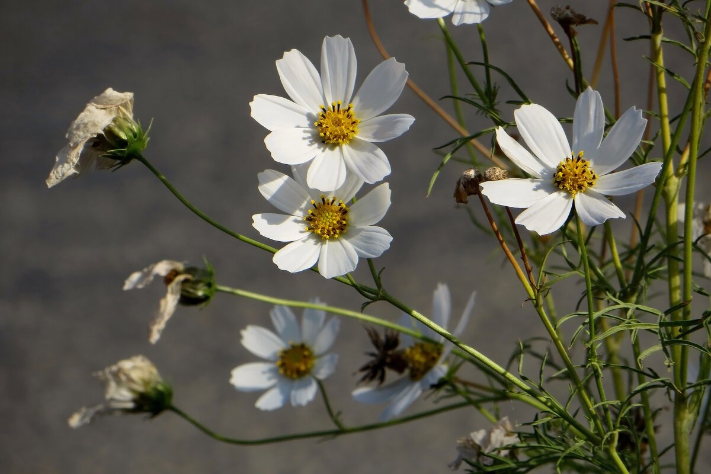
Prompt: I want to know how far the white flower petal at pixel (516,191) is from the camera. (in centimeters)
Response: 37.4

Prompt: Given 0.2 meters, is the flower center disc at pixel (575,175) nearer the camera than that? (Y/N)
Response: N

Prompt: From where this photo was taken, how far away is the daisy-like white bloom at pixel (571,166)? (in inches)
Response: 15.0

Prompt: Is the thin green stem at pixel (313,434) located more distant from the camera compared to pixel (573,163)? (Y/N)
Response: Y

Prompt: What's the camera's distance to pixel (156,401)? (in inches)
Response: 20.5

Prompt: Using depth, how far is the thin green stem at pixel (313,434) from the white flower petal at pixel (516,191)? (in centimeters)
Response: 15.1

